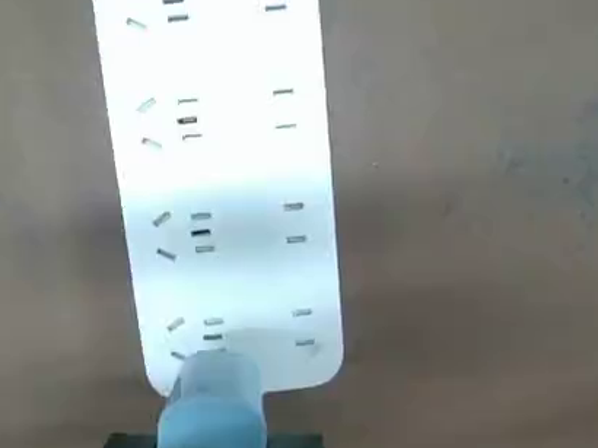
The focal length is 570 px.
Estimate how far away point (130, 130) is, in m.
0.207
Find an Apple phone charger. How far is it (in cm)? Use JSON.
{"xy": [209, 435], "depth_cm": 13.2}
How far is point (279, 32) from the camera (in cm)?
20.1
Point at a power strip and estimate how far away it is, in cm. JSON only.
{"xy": [213, 149], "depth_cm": 20.8}
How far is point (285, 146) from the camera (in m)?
0.209
